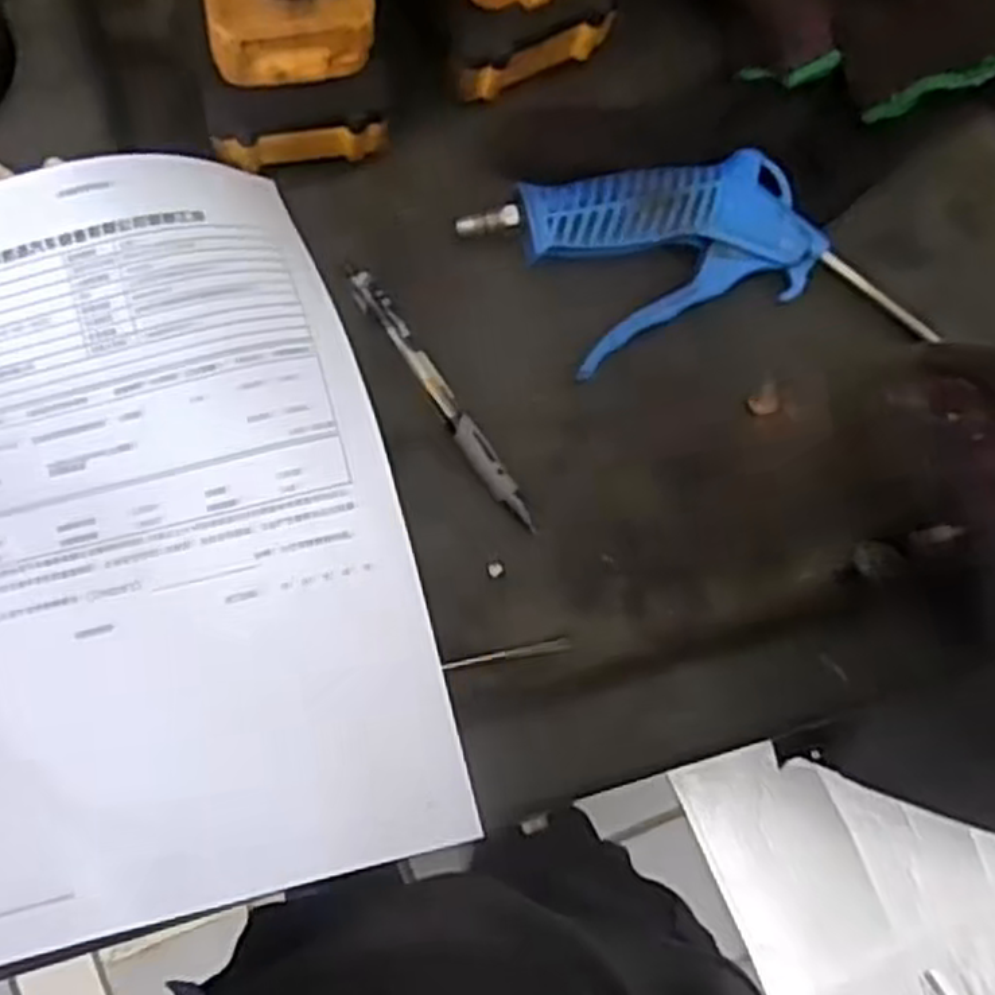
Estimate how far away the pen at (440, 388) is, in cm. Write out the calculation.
Edge pixels: (353, 271), (534, 533)
True span across the line of sight: about 13.7 cm
Apparent span = sqrt((534 - 353)^2 + (533 - 271)^2) = 318 px
Focal length: about 1010 px
Depth = focal length * true span / apparent span = 1010 * 13.7 / 318 = 43.5 cm
